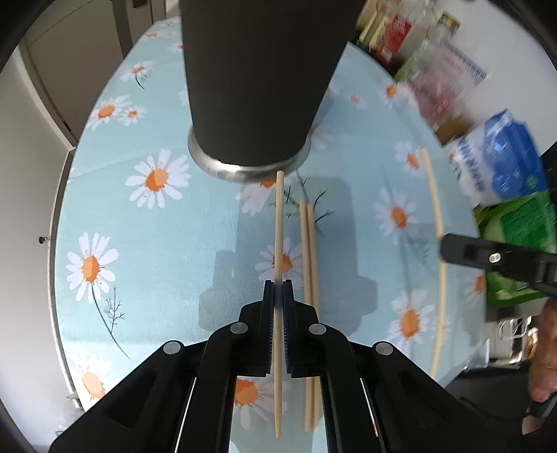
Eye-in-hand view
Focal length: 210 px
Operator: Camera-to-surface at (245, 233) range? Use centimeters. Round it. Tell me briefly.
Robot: Somewhere near 15 cm.
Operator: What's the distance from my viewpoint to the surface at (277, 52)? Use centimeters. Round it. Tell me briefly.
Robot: Maybe 7 cm.
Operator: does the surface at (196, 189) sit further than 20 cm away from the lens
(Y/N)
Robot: N
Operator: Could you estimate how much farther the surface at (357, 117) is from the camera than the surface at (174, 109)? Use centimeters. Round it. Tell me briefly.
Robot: Around 4 cm deeper.
